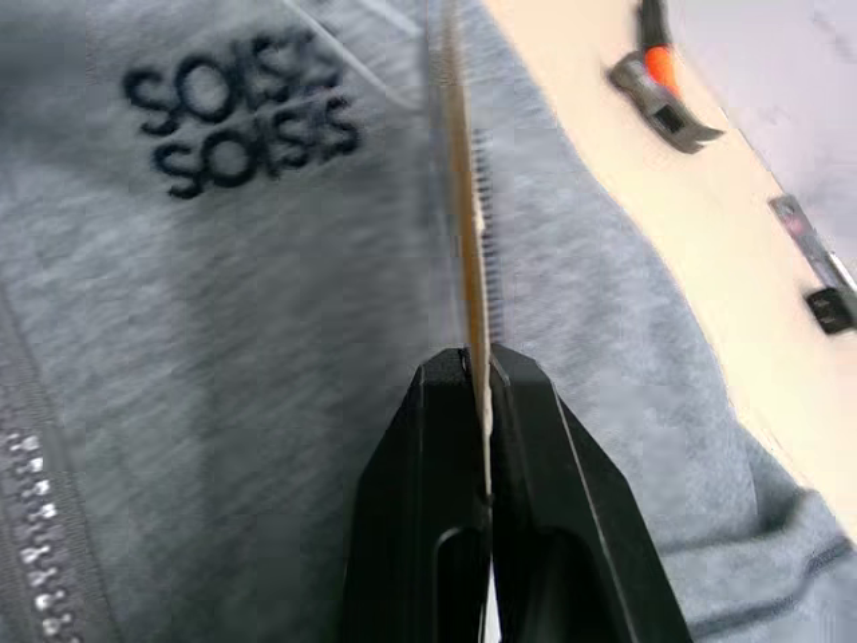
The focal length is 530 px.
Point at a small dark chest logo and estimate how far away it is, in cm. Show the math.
Location: (272, 86)
Endpoints: (226, 53), (259, 174)
Span in the image = sqrt((259 - 226)^2 + (174 - 53)^2) = 125 px
True span: about 2.6 cm
Distance from the camera = focal length * true span / span in the image = 530 * 2.6 / 125 = 11.0 cm
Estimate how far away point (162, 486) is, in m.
0.079
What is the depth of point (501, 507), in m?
0.064
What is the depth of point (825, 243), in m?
0.515
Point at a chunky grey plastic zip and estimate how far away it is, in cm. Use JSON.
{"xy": [46, 523], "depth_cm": 7.2}
